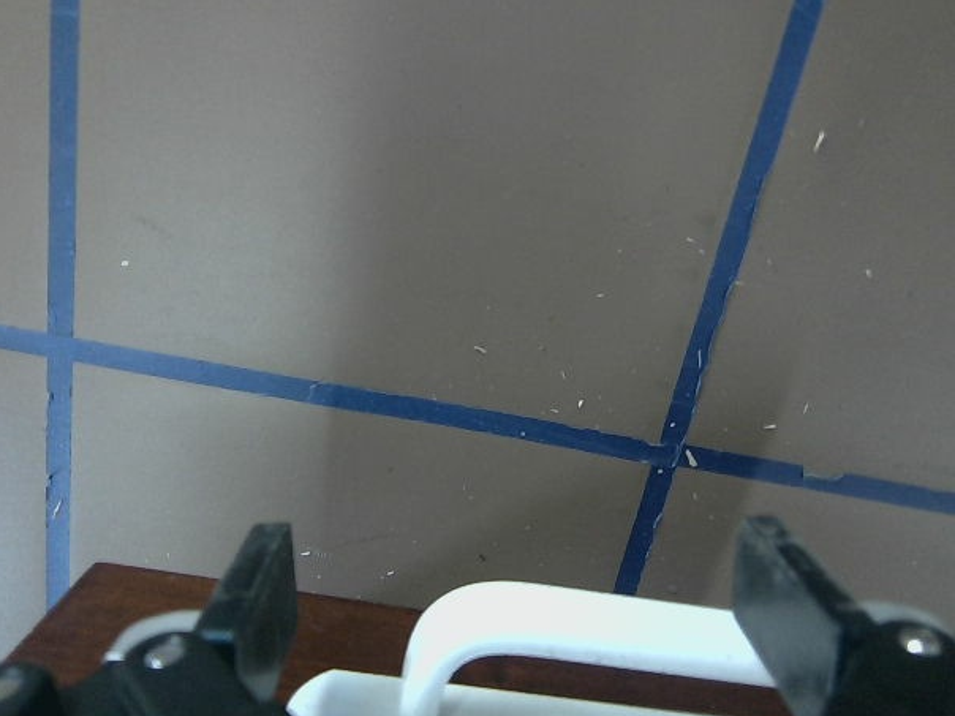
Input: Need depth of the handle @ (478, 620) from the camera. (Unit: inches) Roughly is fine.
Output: about 6 inches
